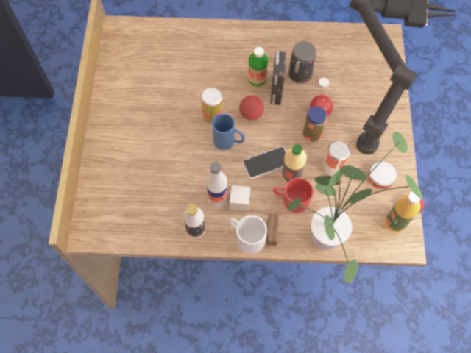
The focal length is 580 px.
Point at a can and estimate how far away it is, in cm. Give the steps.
Pixel: (211, 104)
Endpoints: (202, 105), (221, 105)
Span in the image = 221 - 202 = 19 px
Actual span ≈ 6.2 cm
Distance from the camera = focal length · actual span / span in the image = 580 · 6.2 / 19 = 189.3 cm
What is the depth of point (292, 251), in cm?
172.7
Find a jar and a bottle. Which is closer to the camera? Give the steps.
Jar: pixel (302, 62), depth ≈ 186.1 cm
Bottle: pixel (216, 186), depth ≈ 164.8 cm
Depths: 164.8 < 186.1
Closer: bottle
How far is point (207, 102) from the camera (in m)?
1.797
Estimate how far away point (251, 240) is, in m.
1.736
